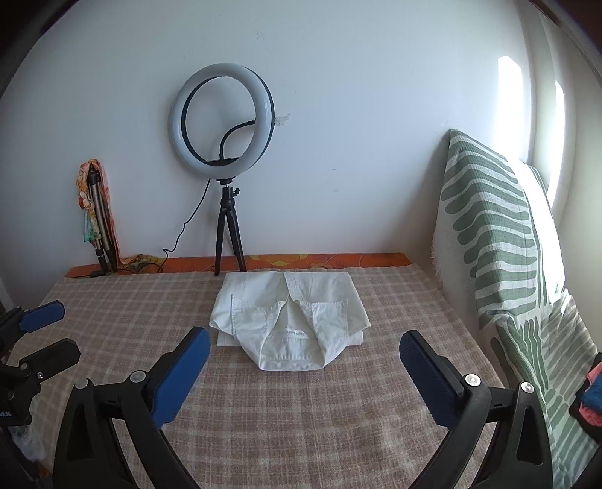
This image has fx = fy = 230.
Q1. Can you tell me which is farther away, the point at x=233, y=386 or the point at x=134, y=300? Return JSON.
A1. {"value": "point at x=134, y=300"}

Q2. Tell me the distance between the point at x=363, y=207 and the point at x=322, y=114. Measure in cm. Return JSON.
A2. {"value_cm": 26.2}

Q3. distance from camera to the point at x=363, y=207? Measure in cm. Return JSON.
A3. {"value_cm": 59.1}

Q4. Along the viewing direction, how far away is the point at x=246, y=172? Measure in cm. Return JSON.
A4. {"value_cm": 50.7}

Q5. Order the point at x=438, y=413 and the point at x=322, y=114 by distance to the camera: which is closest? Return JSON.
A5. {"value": "point at x=438, y=413"}

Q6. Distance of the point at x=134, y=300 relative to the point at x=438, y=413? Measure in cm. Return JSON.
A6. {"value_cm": 57.6}

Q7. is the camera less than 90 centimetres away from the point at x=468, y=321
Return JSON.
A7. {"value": true}

